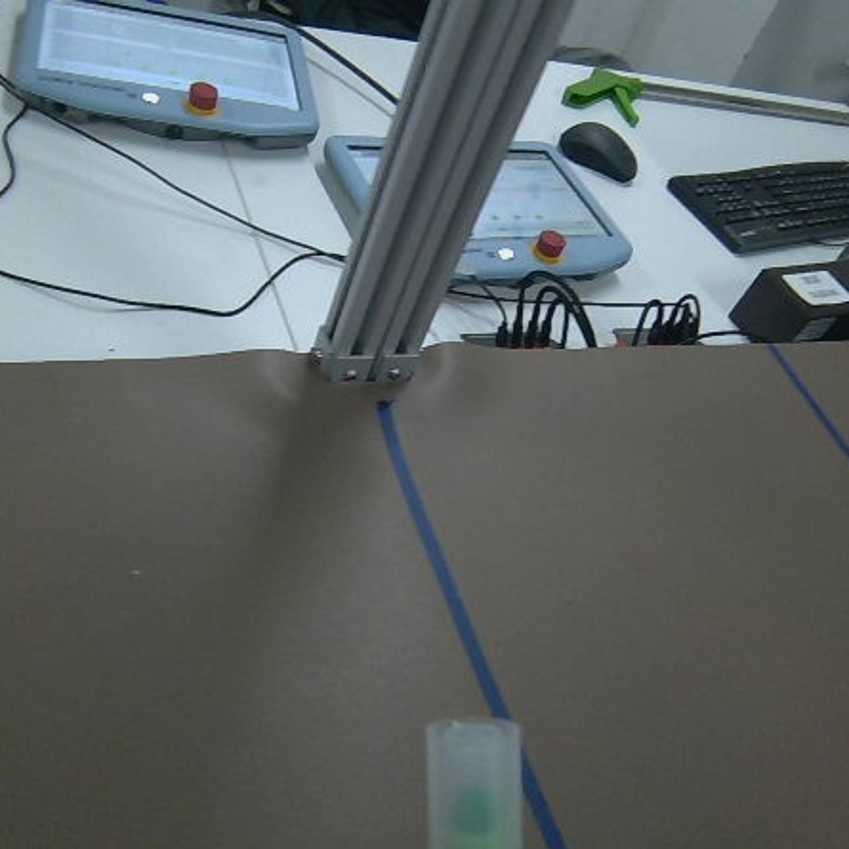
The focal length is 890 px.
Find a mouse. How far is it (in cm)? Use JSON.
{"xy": [598, 149], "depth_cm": 112.1}
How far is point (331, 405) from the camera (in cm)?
57.9
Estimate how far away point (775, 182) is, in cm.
124.0
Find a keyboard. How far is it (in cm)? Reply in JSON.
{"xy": [788, 201], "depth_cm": 121.1}
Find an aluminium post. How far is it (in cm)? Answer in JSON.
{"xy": [434, 193], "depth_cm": 49.5}
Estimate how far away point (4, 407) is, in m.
0.502
